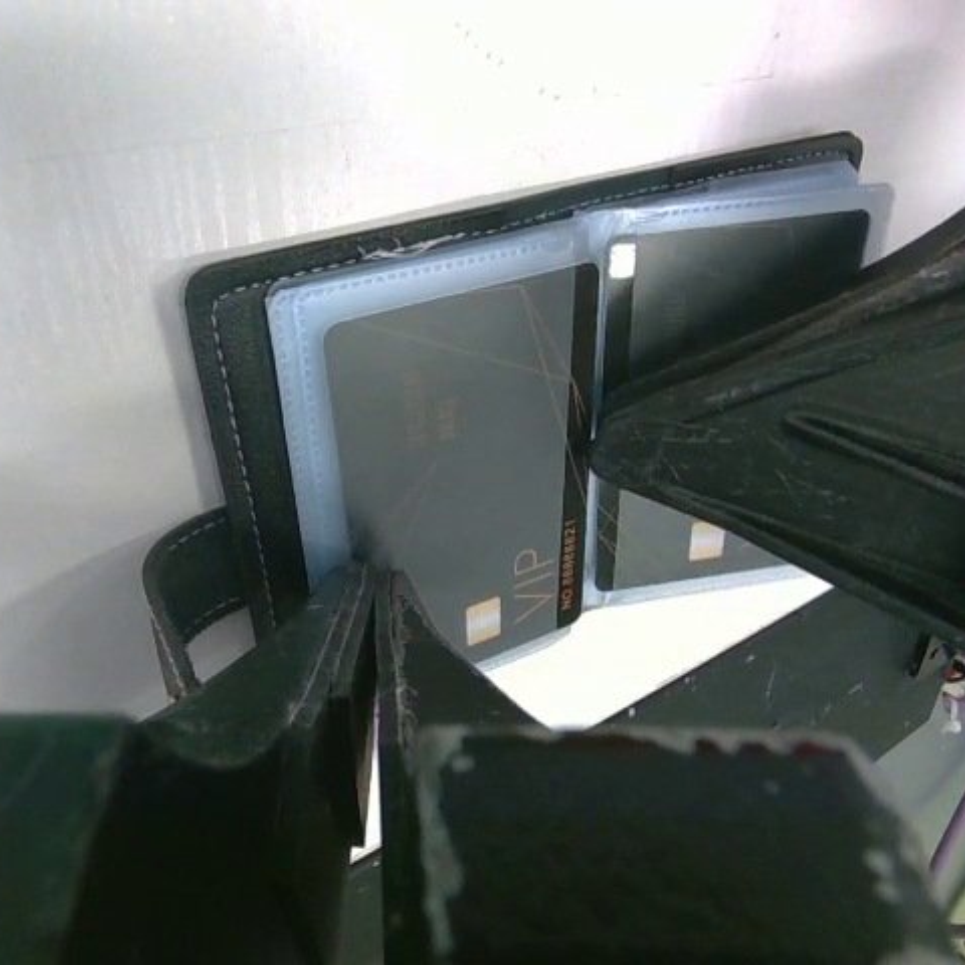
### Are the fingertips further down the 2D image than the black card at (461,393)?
Yes.

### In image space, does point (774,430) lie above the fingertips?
Yes.

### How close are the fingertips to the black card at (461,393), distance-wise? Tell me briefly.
The straight-line distance between the gripper tips and the black card at (461,393) is 38 mm.

